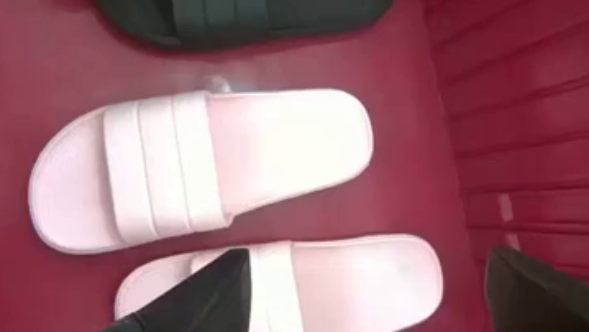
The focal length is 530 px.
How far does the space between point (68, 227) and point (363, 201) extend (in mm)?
230

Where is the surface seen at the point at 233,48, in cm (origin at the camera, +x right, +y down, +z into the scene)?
(-4.8, -9.4, 43.7)

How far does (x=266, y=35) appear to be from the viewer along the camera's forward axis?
1.342 feet

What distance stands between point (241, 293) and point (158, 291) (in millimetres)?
305

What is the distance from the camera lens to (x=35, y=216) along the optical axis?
1.167 ft

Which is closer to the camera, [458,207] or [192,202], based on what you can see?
[192,202]

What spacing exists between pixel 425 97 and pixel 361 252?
156mm

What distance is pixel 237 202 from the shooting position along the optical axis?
0.391 m

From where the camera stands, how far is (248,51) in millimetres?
441

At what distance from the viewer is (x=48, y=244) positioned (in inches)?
14.12

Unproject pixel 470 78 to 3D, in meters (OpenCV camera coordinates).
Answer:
(0.146, -0.073, 0.437)

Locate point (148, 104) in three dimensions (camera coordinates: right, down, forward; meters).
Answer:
(-0.098, -0.041, 0.367)

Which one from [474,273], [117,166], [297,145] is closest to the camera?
[117,166]

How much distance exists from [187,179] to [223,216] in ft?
0.111

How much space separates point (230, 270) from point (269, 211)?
1.125 feet

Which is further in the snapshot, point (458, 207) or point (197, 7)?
point (458, 207)

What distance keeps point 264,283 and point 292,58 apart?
7.45 inches

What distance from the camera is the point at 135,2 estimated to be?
15.65 inches

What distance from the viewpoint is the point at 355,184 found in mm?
457

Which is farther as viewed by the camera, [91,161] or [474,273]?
[474,273]

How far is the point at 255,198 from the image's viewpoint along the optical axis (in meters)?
0.400

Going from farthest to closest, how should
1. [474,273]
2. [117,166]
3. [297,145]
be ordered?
[474,273]
[297,145]
[117,166]

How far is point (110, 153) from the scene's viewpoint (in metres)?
0.355
